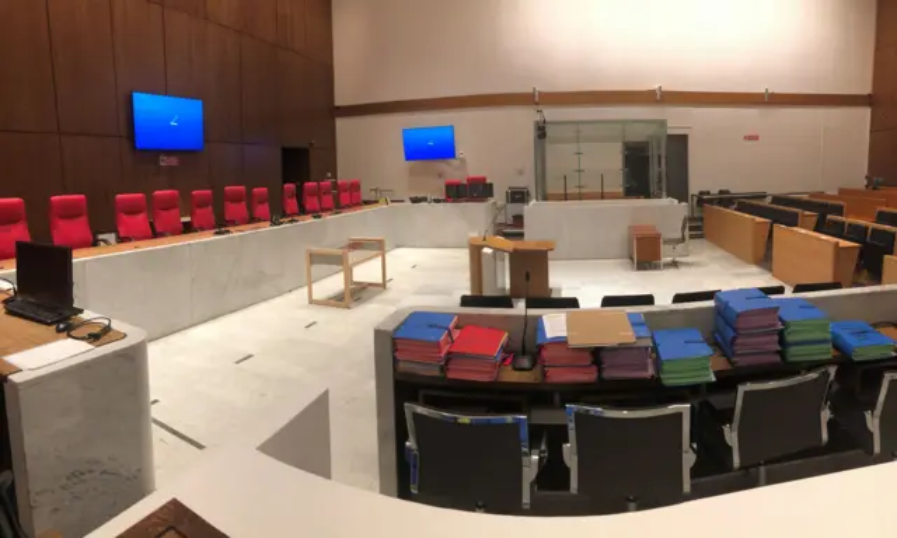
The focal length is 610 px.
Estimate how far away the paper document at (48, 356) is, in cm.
261.5
